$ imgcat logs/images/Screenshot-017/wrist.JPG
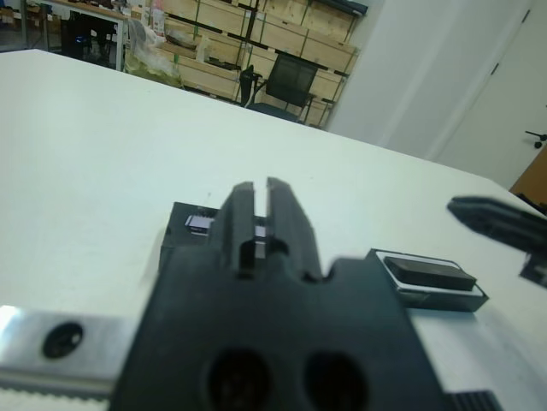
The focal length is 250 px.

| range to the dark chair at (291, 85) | 2.51 m |
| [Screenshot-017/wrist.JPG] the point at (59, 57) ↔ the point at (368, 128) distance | 2.86 m |
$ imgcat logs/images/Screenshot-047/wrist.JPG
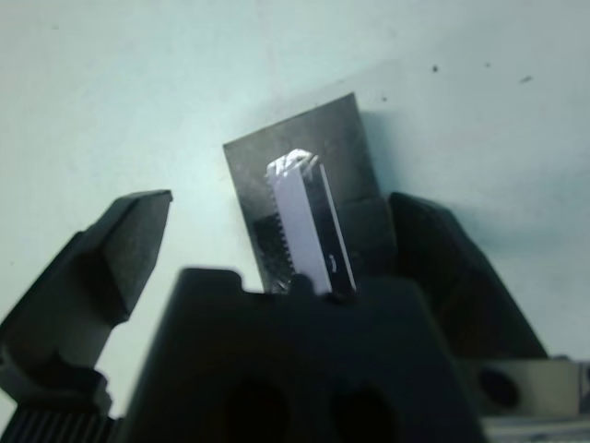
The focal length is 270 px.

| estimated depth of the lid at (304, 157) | 0.10 m |
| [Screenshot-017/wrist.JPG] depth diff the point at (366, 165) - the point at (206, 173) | 0.23 m |
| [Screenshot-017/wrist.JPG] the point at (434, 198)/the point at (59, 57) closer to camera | The point at (434, 198) |
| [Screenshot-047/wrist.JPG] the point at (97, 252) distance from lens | 0.07 m |
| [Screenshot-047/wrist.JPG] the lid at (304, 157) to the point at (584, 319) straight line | 0.12 m |
